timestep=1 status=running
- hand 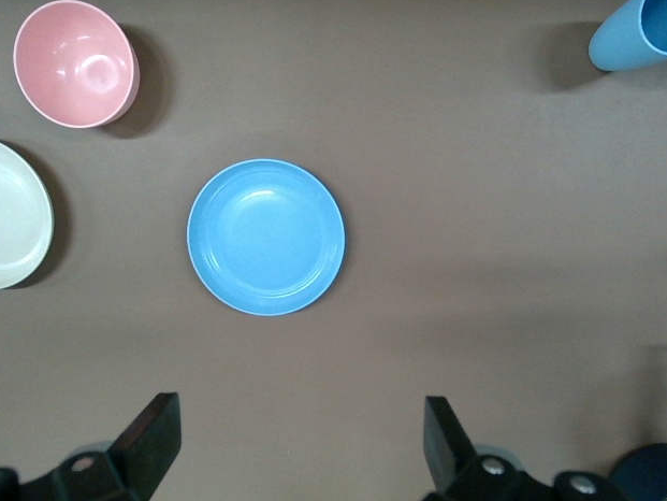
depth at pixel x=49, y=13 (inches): 18.2
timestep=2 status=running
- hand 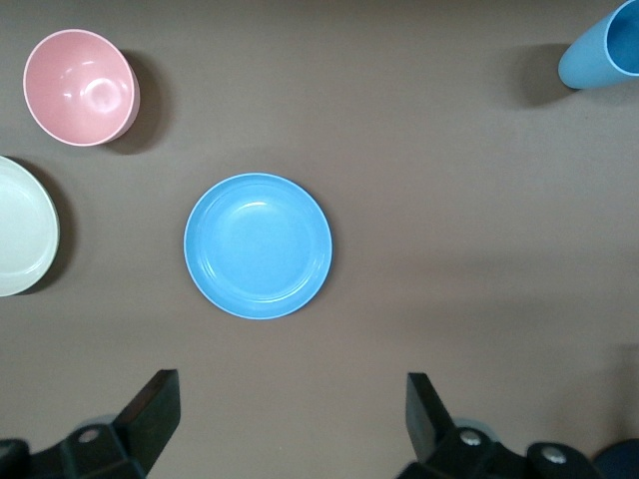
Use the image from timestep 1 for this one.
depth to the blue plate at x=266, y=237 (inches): 21.2
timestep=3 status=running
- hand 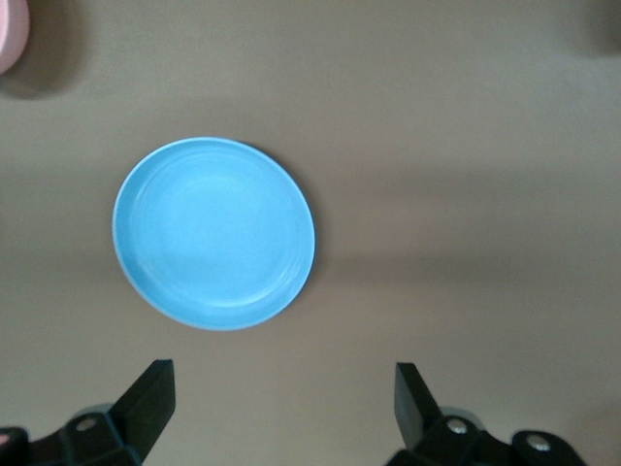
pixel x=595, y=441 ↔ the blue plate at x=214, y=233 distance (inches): 20.6
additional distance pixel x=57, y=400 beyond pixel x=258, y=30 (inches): 4.9
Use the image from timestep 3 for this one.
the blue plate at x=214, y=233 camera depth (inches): 15.1
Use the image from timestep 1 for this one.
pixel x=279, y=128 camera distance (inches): 20.6
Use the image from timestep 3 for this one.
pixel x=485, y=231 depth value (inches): 15.1
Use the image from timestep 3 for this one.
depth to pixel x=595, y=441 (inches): 18.2
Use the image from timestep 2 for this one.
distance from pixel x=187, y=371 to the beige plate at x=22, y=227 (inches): 12.0
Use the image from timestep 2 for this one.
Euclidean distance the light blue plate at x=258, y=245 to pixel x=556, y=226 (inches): 16.1
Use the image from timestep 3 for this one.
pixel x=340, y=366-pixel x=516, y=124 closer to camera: pixel x=516, y=124
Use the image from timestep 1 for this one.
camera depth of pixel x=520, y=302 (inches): 21.6
